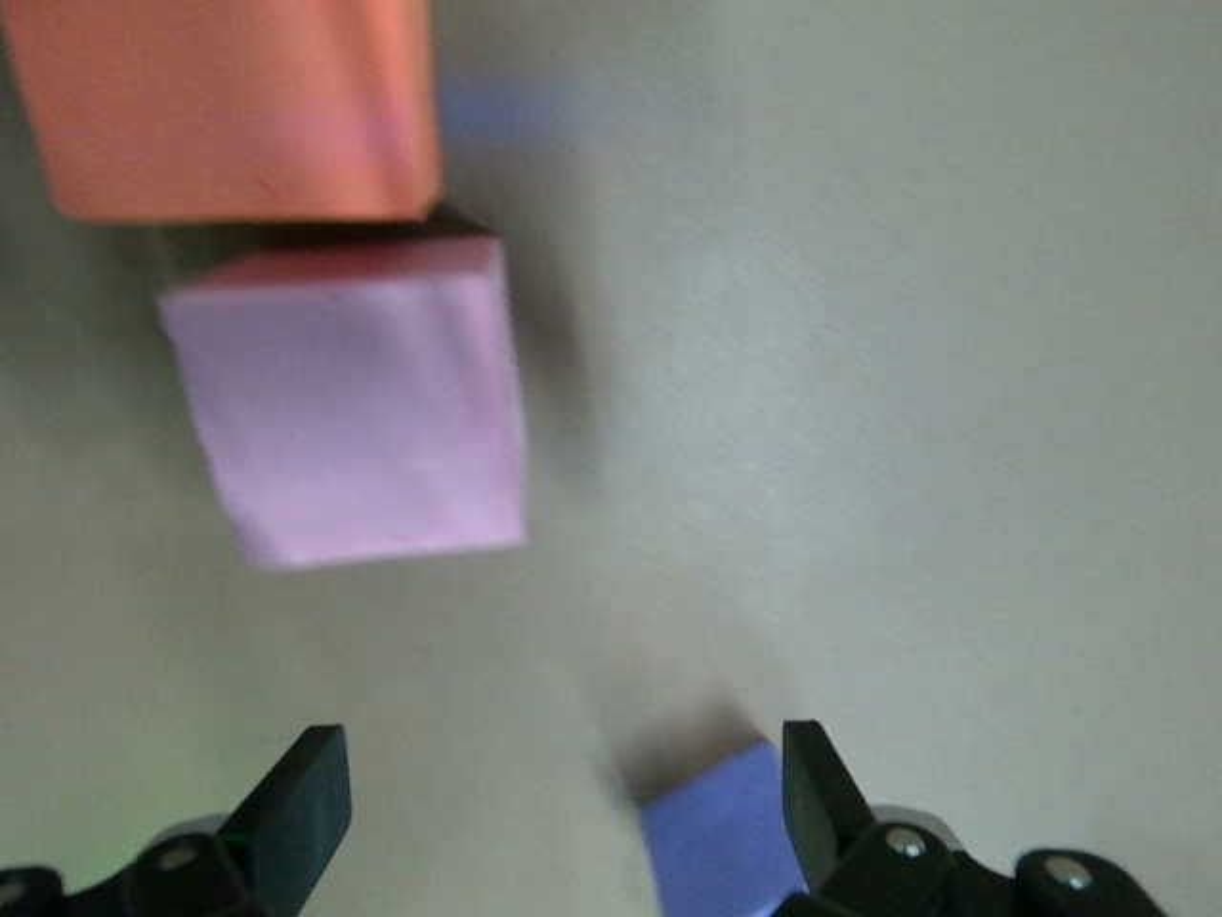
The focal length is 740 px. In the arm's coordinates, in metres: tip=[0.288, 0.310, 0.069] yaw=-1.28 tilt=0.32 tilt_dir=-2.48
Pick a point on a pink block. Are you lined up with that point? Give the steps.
Pink block: pixel (354, 419)
Spot straight below the gripper: (549, 552)
Error right in the picture ≈ -0.038 m
Error up in the picture ≈ 0.071 m
Picture right, in the arm's axes = (cos(yaw), sin(yaw)) = (cos(-1.28), sin(-1.28)) = (0.287, -0.958)
Picture up, in the arm's axes = (-sin(yaw), cos(yaw)) = (0.958, 0.287)
Move = error right × picture right + error up × picture up = -0.038 × (0.287, -0.958) + 0.071 × (0.958, 0.287) = (0.057, 0.057) m
New position = tip + move = (0.288, 0.310) + (0.057, 0.057) = (0.345, 0.367) m
Length of the move = √(0.057² + 0.057²) = 0.081 m
Lined up (within 0.02 m)? 0.081 ≥ 0.02, so no
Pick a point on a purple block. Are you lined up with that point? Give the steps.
Purple block: pixel (720, 845)
Spot straight below the gripper: (549, 552)
Error right in the picture ≈ 0.052 m
Error up in the picture ≈ -0.104 m
Picture right, in the arm's axes = (cos(yaw), sin(yaw)) = (cos(-1.28), sin(-1.28)) = (0.287, -0.958)
Picture up, in the arm's axes = (-sin(yaw), cos(yaw)) = (0.958, 0.287)
Move = error right × picture right + error up × picture up = 0.052 × (0.287, -0.958) + (-0.104) × (0.958, 0.287) = (-0.085, -0.080) m
New position = tip + move = (0.288, 0.310) + (-0.085, -0.080) = (0.203, 0.230) m
Length of the move = √((-0.085)² + (-0.080)²) = 0.117 m
Lined up (within 0.02 m)? 0.117 ≥ 0.02, so no
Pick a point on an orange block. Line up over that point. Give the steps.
Orange block: pixel (230, 106)
Spot straight below the gripper: (549, 552)
Error right in the picture ≈ -0.051 m
Error up in the picture ≈ 0.127 m
Picture right, in the arm's axes = (cos(yaw), sin(yaw)) = (cos(-1.28), sin(-1.28)) = (0.287, -0.958)
Picture up, in the arm's axes = (-sin(yaw), cos(yaw)) = (0.958, 0.287)
Move = error right × picture right + error up × picture up = -0.051 × (0.287, -0.958) + 0.127 × (0.958, 0.287) = (0.107, 0.085) m
New position = tip + move = (0.288, 0.310) + (0.107, 0.085) = (0.395, 0.395) m
Length of the move = √(0.107² + 0.085²) = 0.137 m
Lined up before the move (within 0.02 m)? 0.137 ≥ 0.02, so no
